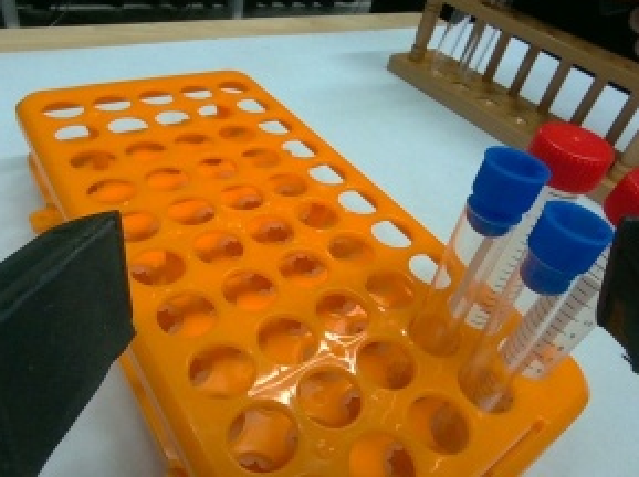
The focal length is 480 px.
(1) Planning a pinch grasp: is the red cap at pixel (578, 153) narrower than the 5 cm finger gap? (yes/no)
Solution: Yes
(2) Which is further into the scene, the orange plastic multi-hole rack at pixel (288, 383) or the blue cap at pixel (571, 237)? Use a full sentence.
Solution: When the orange plastic multi-hole rack at pixel (288, 383) and the blue cap at pixel (571, 237) are compared by camera distance, the farther is the orange plastic multi-hole rack.
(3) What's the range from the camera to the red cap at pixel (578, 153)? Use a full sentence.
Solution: The range from the camera to the red cap at pixel (578, 153) is 4.9 in.
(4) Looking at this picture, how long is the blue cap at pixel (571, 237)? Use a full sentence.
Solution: The object referred to as the blue cap at pixel (571, 237) is roughly 0.9 in long.
